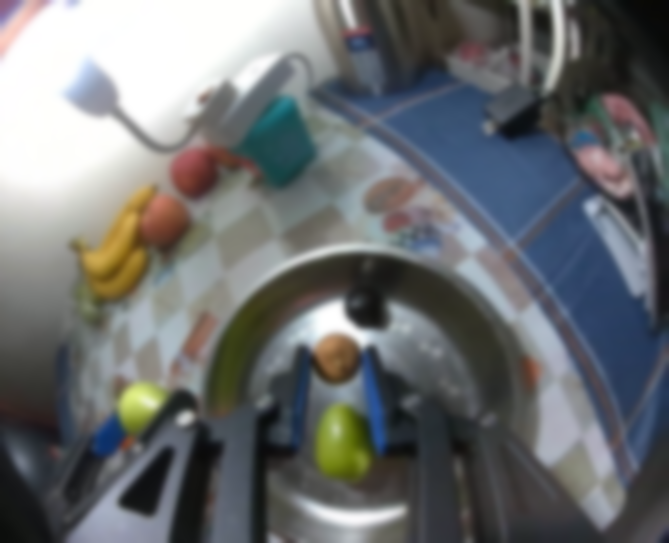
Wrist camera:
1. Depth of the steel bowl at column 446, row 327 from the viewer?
17 cm
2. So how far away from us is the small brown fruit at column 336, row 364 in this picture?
11 cm
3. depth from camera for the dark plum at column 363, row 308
18 cm
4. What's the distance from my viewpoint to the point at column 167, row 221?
28 cm
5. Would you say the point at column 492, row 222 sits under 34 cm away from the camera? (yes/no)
yes
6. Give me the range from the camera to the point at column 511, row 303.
16 cm
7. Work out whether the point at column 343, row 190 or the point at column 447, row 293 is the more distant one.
the point at column 343, row 190
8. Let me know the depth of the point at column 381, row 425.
7 cm
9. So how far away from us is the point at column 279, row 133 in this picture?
22 cm
